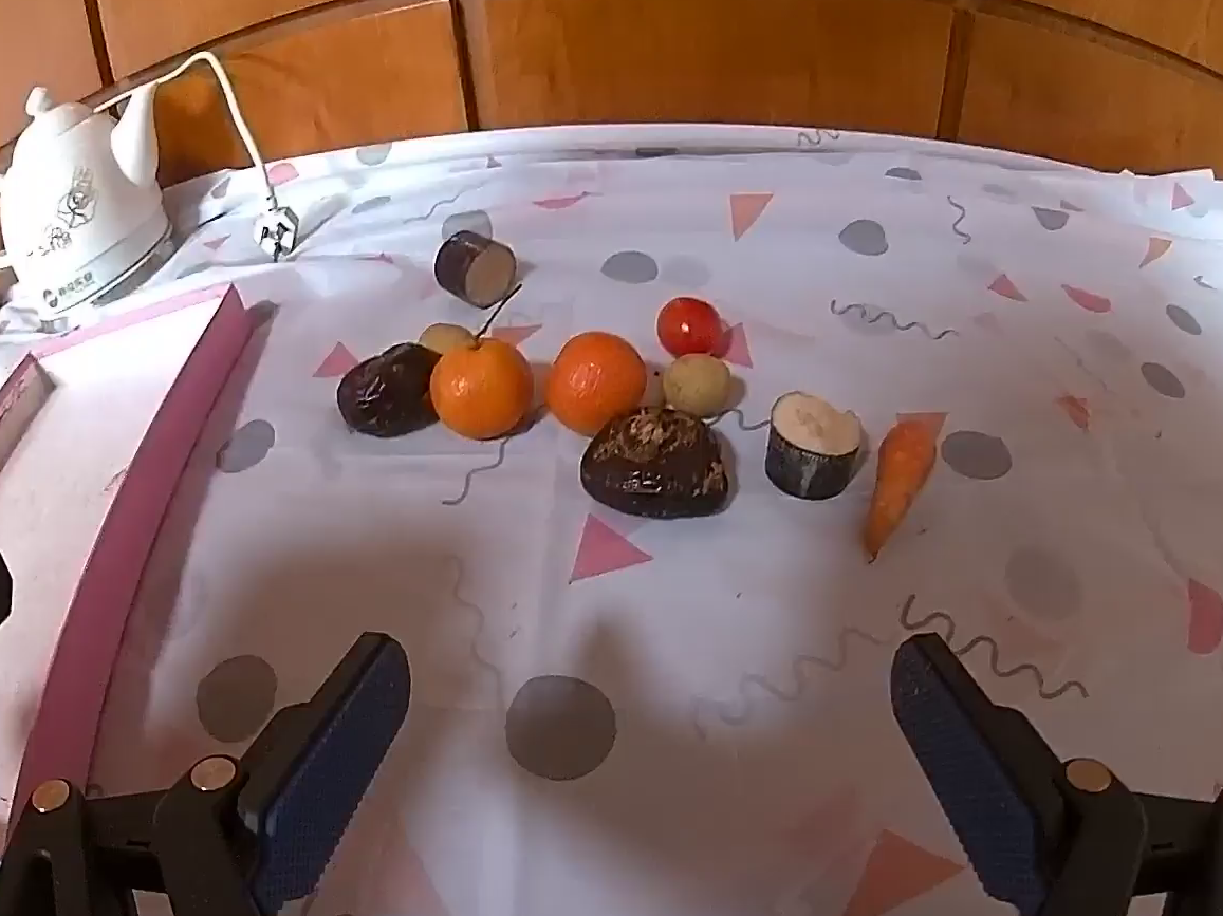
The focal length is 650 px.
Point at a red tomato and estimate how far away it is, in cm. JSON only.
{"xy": [689, 326], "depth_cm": 27.4}
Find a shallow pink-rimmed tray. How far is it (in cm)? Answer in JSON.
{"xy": [95, 384], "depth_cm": 28.3}
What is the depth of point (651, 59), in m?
0.427
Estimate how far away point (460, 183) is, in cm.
42.8
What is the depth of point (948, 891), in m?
0.123
